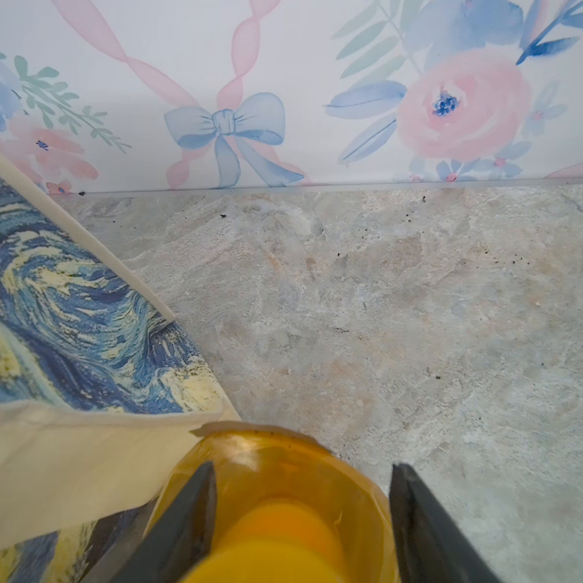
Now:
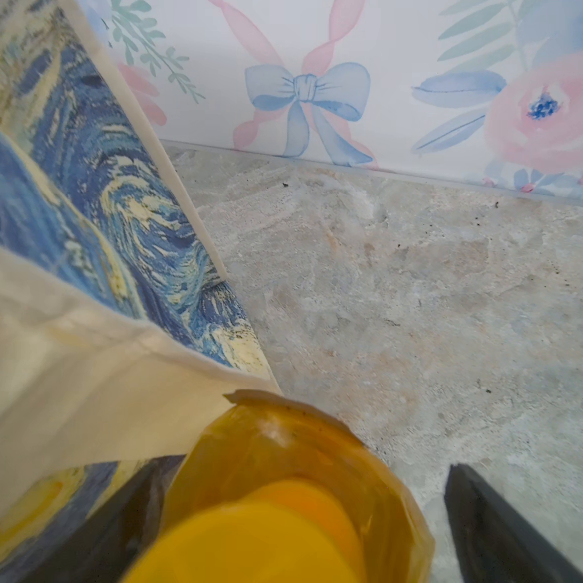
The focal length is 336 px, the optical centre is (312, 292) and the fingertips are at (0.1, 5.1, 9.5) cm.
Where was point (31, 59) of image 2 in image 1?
out of view
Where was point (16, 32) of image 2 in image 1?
out of view
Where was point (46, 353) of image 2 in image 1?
out of view
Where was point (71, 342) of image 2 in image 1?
out of view
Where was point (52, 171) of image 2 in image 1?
out of view
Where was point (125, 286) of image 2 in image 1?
[19, 364]
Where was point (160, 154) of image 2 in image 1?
[68, 220]
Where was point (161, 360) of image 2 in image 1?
[65, 428]
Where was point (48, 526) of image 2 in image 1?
out of view
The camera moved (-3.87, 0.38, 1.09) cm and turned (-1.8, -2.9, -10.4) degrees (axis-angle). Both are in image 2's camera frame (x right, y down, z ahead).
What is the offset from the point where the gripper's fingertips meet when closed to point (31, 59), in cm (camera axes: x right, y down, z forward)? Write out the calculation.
Same point in image 1: out of view, so can't triangulate
Estimated depth ≈ 11.8 cm
Right of the camera ≈ -9.9 cm
Down from the camera ≈ -7.7 cm
From the fingertips = (right, down, depth) - fingertips = (-9.9, -7.7, 11.8) - (0.1, 5.1, 9.5) = (-10.0, -12.8, 2.3) cm
Between the fingers? no
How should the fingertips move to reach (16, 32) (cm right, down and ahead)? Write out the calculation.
Same point in image 1: out of view, so can't triangulate
Estimated depth ≈ 11.3 cm
Right of the camera ≈ -9.9 cm
Down from the camera ≈ -8.2 cm
From the fingertips = (right, down, depth) - fingertips = (-9.9, -8.2, 11.3) - (0.1, 5.1, 9.5) = (-10.0, -13.3, 1.8) cm
Between the fingers? no
